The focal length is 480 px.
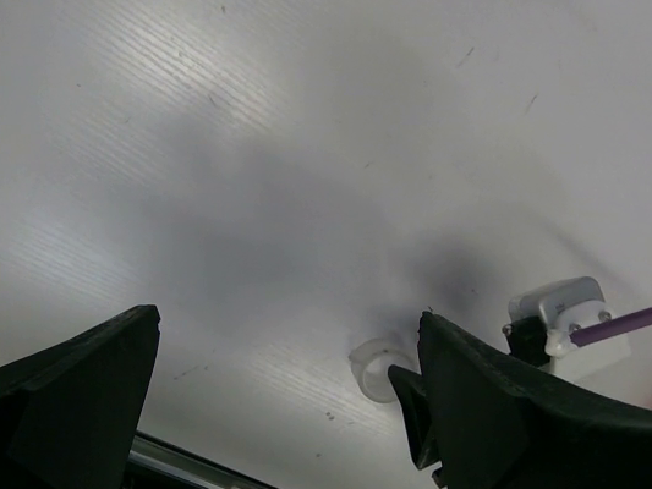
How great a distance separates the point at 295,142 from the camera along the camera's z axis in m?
0.339

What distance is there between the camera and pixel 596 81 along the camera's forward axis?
379mm

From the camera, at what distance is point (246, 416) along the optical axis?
388 millimetres

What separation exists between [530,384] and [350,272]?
0.942 ft

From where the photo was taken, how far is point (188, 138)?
322mm

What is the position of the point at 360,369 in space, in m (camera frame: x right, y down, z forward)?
(0.028, 0.102, 0.389)

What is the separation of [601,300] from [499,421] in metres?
0.186

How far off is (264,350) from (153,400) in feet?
0.314

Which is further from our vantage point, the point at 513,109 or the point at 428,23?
the point at 513,109

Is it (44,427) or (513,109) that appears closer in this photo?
(44,427)

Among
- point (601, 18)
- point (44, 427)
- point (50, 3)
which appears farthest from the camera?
point (601, 18)

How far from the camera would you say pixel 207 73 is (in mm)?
314

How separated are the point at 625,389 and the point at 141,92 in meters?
0.507

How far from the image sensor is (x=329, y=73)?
0.332m

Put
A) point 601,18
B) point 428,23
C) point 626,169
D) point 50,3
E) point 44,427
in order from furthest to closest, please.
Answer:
point 626,169 > point 601,18 > point 428,23 > point 50,3 > point 44,427

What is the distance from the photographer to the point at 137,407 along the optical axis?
130mm

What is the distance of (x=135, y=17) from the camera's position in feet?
0.972

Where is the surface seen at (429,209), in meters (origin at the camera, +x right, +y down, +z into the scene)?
(0.080, -0.027, 0.376)

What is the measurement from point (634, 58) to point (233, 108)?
30.8 cm

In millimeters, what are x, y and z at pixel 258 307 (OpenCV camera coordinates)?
(-52, 48, 365)

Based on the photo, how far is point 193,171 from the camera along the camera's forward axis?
328mm

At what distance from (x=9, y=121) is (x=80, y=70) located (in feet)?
0.182
